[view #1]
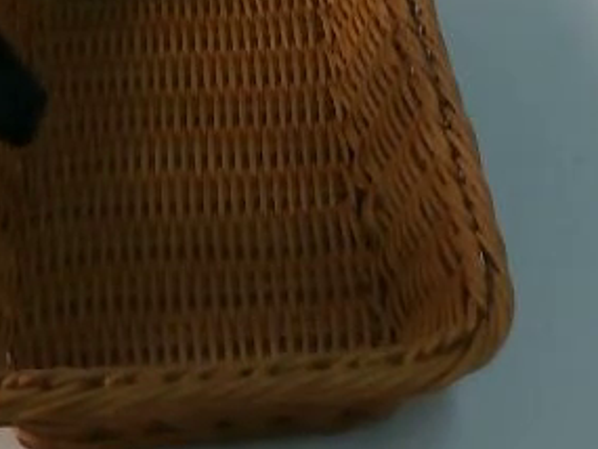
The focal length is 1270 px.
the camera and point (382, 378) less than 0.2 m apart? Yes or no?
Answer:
No.
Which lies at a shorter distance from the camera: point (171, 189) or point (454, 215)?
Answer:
It's point (454, 215).
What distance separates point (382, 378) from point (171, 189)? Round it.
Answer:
Around 0.16 m.
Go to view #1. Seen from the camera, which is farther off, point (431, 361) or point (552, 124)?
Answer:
I'd go with point (552, 124).
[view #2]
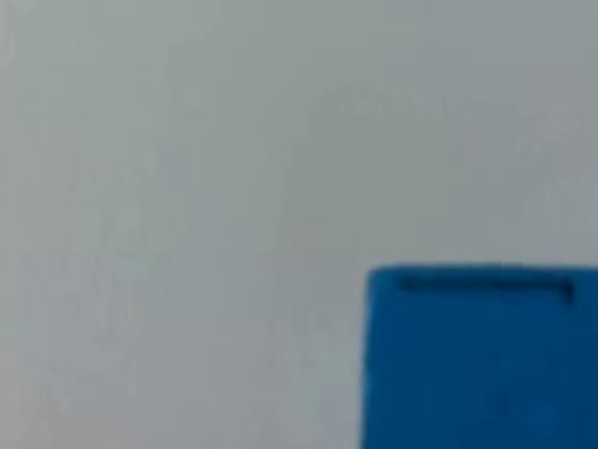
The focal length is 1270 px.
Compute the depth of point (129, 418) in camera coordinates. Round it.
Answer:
Point (129, 418) sits about 0.17 m away.
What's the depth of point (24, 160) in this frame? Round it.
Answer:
0.18 m from the camera.
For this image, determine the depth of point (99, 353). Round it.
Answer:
I'd say 0.17 m.
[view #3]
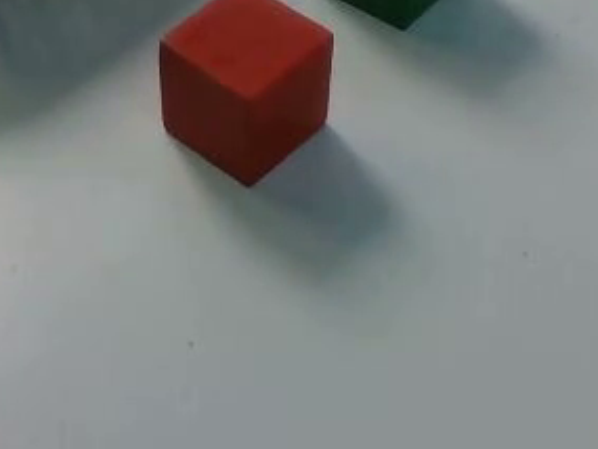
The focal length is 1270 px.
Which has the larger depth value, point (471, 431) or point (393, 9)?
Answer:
Point (393, 9) is further away.
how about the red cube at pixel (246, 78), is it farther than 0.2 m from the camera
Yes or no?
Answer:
Yes.
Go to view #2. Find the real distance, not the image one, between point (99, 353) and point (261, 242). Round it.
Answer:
Straight line: 0.03 m.
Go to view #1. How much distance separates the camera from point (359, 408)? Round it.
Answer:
That's 0.44 m.
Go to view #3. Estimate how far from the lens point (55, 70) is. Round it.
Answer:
Depth: 0.55 m.
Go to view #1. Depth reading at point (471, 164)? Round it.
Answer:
About 0.45 m from the camera.
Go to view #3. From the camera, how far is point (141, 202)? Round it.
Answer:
It's roughly 0.51 m from the lens.
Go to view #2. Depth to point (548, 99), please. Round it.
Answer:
Roughly 0.17 m from the viewpoint.
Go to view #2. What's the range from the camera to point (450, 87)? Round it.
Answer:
The depth is 0.17 m.
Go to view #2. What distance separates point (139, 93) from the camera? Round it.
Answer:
Roughly 0.18 m from the viewpoint.
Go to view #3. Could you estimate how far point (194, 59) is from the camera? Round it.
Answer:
Around 0.49 m.
